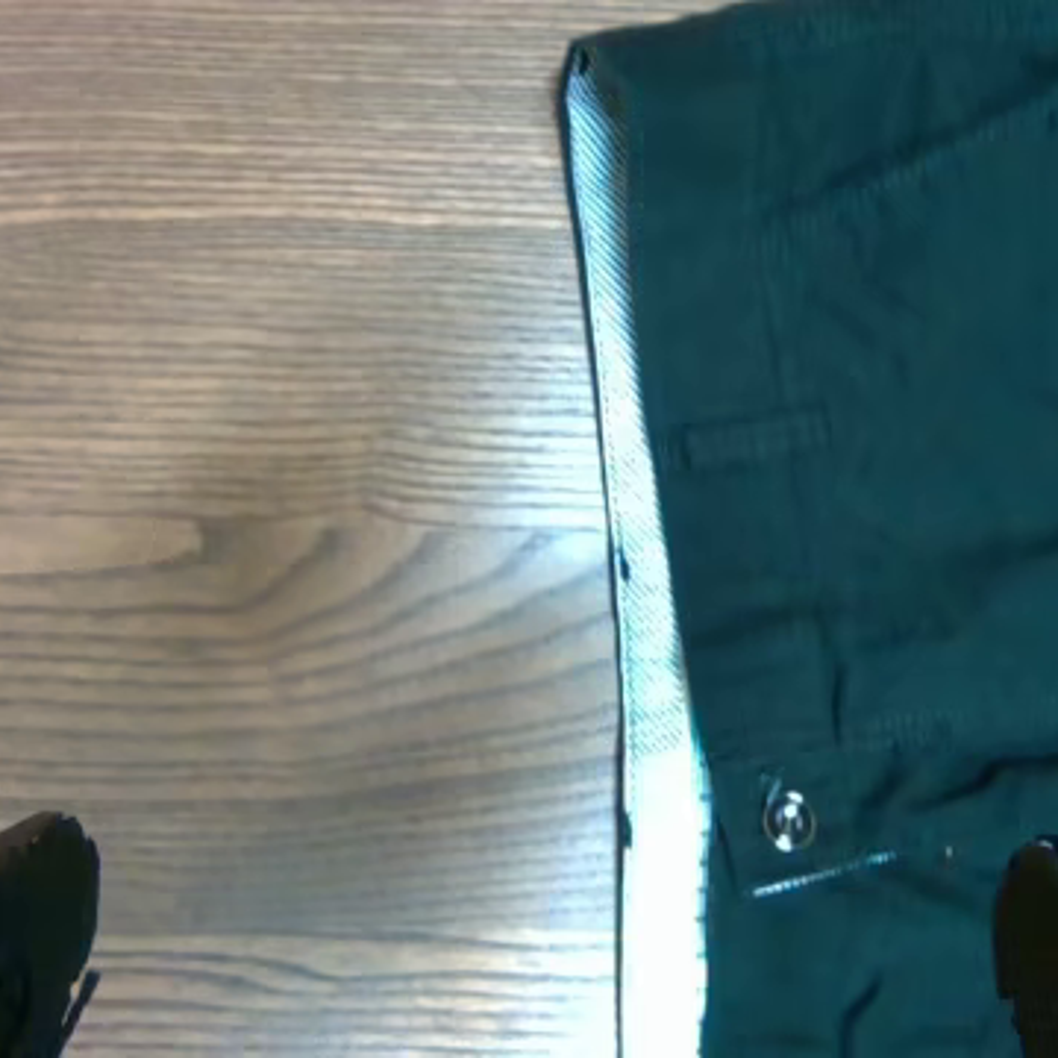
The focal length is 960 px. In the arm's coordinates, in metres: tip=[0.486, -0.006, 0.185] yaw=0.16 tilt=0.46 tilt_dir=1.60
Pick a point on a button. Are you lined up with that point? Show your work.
Button: at (789, 812)
Spot straight below the gripper: (509, 646)
Error right in the image ≈ 0.083 m
Error up in the image ≈ -0.048 m
Image right, in the arm's axes = (cos(yaw), sin(yaw)) = (cos(0.16), sin(0.16)) = (0.987, 0.159)
Image up, in the arm's axes = (-sin(yaw), cos(yaw)) = (-0.159, 0.987)
Move = error right × image right + error up × image up = 0.083 × (0.987, 0.159) + (-0.048) × (-0.159, 0.987) = (0.090, -0.034) m
New position = tip + move = (0.486, -0.006) + (0.090, -0.034) = (0.576, -0.040) m
Distance to move = √(0.090² + (-0.034)²) = 0.096 m
Lined up (within 0.02 m)? 0.096 ≥ 0.02, so no
